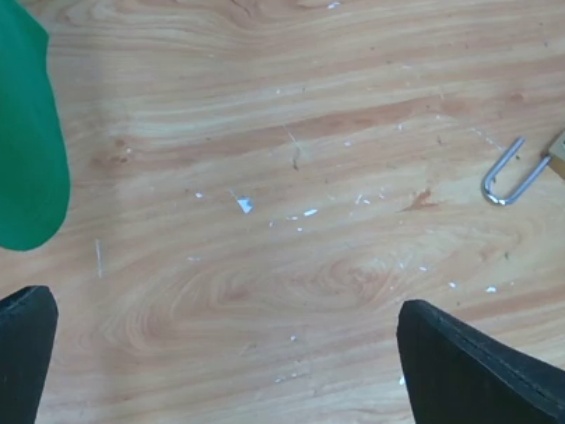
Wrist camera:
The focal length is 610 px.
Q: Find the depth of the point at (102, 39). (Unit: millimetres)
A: 383
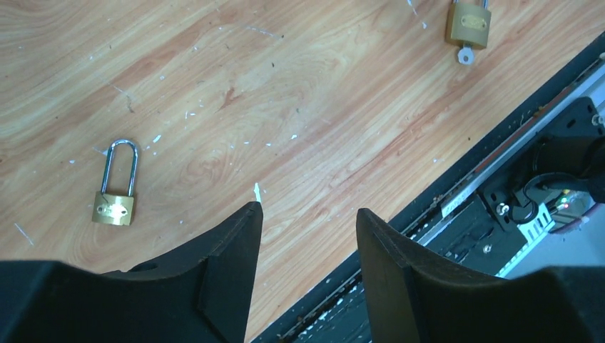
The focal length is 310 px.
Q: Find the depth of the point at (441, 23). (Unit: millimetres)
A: 336
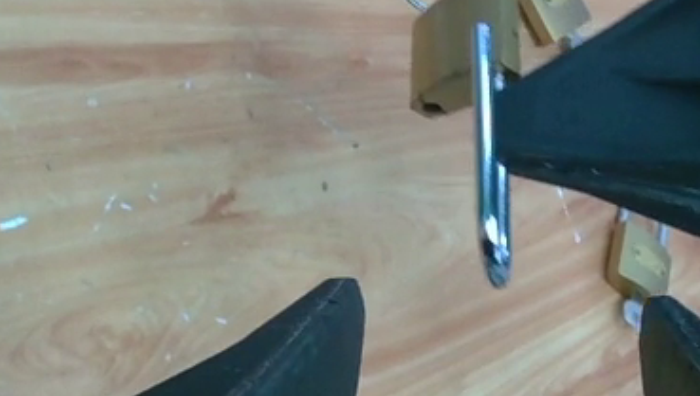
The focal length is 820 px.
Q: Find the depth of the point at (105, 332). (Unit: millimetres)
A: 298
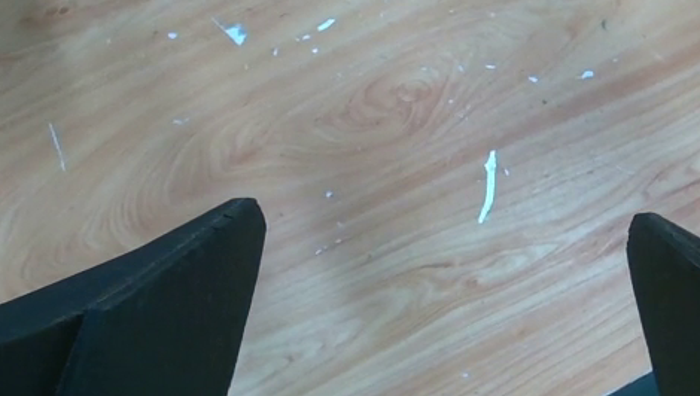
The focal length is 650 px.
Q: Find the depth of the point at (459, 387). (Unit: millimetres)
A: 294
